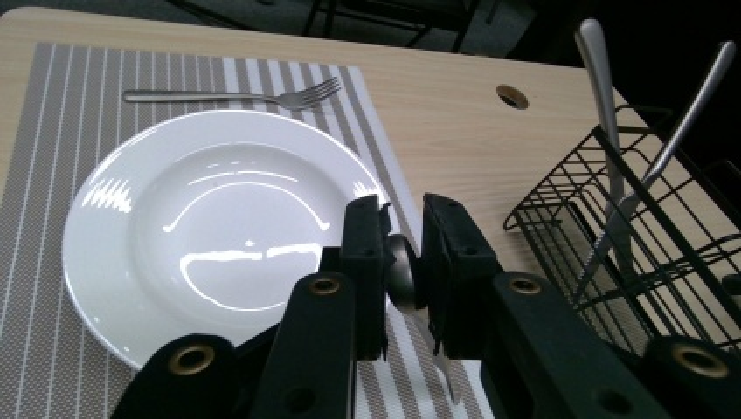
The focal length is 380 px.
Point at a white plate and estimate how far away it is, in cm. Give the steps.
Location: (207, 213)
Edges: (103, 341), (294, 121)
Apparent span = sqrt((294 - 103)^2 + (341 - 121)^2) = 291 px
Physical span ≈ 20.1 cm
Depth = focal length * physical span / apparent span = 380 * 20.1 / 291 = 26.2 cm
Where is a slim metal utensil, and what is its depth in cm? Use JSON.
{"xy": [619, 222], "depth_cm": 29.0}
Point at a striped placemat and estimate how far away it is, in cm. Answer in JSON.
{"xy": [65, 379], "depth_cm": 20.8}
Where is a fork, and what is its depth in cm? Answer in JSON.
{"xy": [301, 100], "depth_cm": 38.2}
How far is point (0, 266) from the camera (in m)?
0.229
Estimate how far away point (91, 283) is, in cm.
20.8
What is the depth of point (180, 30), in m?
0.393
